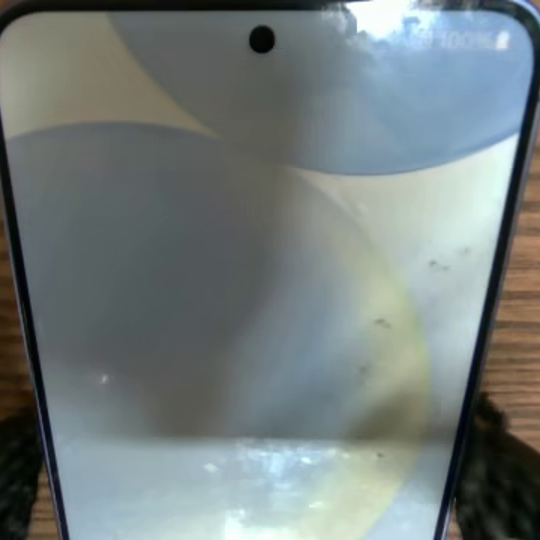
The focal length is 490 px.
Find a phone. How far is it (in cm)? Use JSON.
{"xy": [263, 152], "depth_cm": 6.8}
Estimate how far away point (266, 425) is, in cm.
8.4
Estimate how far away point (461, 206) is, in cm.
7.1
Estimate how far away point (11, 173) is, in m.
0.070
